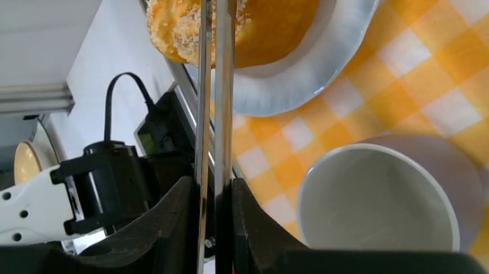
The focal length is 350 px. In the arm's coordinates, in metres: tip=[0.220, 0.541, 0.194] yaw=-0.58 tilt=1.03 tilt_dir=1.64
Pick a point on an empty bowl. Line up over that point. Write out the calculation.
Empty bowl: pixel (380, 203)
Going straight down, the gripper lands at: (373, 146)
Offset right in the picture ≈ 0.018 m
Offset up in the picture ≈ -0.033 m
Picture right, in the arm's axes = (cos(yaw), sin(yaw)) = (cos(-0.58), sin(-0.58)) = (0.836, -0.548)
Picture up, in the arm's axes = (-sin(yaw), cos(yaw)) = (0.548, 0.836)
Move = offset right * picture right + offset up * picture up = 0.018 * (0.836, -0.548) + (-0.033) * (0.548, 0.836) = (-0.003, -0.037) m
Goal = tip + move = (0.220, 0.541) + (-0.003, -0.037) = (0.217, 0.504) m
Length of the move = sqrt((-0.003)^2 + (-0.037)^2) = 0.037 m
Lined up to begin with (within 0.02 m)? 0.037 >= 0.02, so no
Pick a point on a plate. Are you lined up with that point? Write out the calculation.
Plate: pixel (353, 7)
Going straight down, the gripper lands at: (373, 146)
Offset right in the picture ≈ -0.005 m
Offset up in the picture ≈ 0.095 m
Picture right, in the arm's axes = (cos(yaw), sin(yaw)) = (cos(-0.58), sin(-0.58)) = (0.836, -0.548)
Picture up, in the arm's axes = (-sin(yaw), cos(yaw)) = (0.548, 0.836)
Move = offset right * picture right + offset up * picture up = -0.005 * (0.836, -0.548) + 0.095 * (0.548, 0.836) = (0.048, 0.082) m
Goal = tip + move = (0.220, 0.541) + (0.048, 0.082) = (0.268, 0.623) m
Length of the move = sqrt(0.048^2 + 0.082^2) = 0.095 m
Lined up (within 0.02 m)? 0.095 >= 0.02, so no
